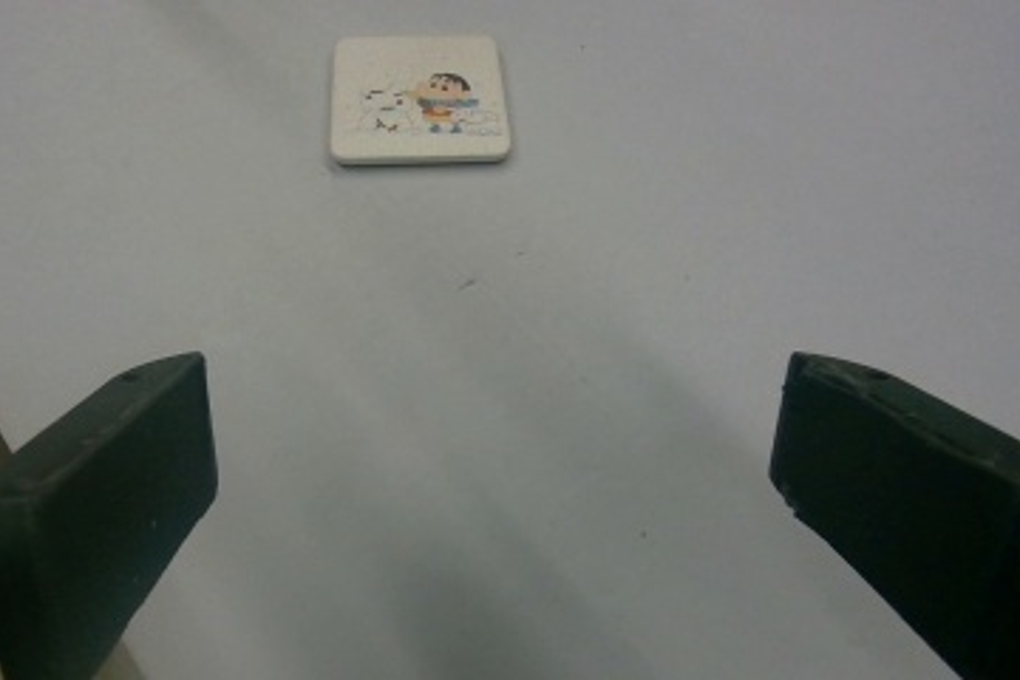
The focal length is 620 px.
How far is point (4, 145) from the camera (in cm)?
19.9
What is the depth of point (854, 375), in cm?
8.3
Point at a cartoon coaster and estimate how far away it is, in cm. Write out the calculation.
Pixel: (415, 89)
Endpoints: (332, 100), (502, 100)
Apparent span = 502 − 332 = 170 px
Physical span ≈ 5.6 cm
Distance from the camera = focal length × physical span / apparent span = 620 × 5.6 / 170 = 20.4 cm
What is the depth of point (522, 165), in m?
0.199
